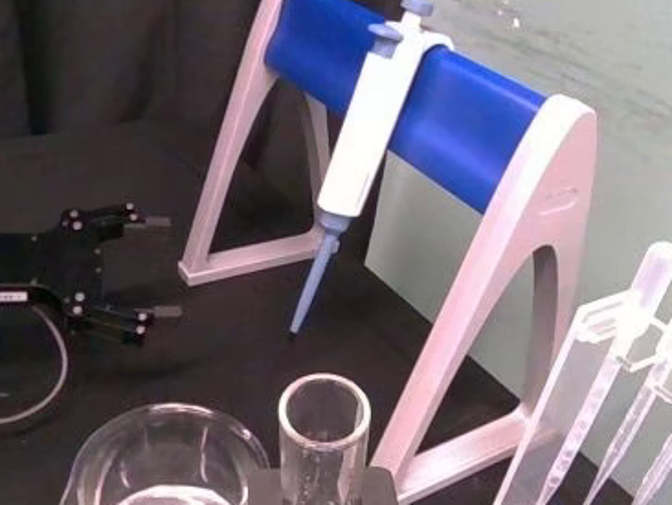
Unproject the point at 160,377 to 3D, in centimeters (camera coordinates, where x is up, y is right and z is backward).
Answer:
(-9.9, -13.9, -56.0)

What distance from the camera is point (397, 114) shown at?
463 millimetres

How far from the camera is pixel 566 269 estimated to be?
1.452 feet

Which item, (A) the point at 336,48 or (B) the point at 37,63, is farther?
(B) the point at 37,63

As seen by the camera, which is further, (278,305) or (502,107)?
(278,305)

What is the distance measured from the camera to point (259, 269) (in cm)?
70.5

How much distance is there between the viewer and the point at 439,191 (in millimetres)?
1041

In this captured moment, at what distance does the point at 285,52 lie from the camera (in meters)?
0.560

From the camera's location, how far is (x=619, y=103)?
79.8 centimetres

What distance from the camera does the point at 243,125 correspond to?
60.3 cm

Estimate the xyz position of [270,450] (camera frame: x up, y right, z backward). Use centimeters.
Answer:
(-14.6, -4.8, -52.7)

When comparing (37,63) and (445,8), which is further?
(445,8)

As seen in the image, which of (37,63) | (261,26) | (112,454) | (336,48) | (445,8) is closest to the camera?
(112,454)

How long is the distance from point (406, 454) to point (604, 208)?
49.1cm

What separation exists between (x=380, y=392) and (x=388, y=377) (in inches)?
0.78

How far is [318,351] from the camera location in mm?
620

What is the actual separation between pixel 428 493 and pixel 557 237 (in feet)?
0.670

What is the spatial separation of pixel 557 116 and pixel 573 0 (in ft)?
1.679

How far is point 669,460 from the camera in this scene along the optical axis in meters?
0.380

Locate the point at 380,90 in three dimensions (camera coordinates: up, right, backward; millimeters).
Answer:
(96, 26, -437)

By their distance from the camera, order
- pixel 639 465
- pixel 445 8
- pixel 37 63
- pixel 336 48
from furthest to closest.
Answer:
pixel 445 8 > pixel 37 63 > pixel 639 465 > pixel 336 48

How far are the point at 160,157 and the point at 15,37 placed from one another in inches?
8.34

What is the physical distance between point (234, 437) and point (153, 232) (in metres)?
0.219
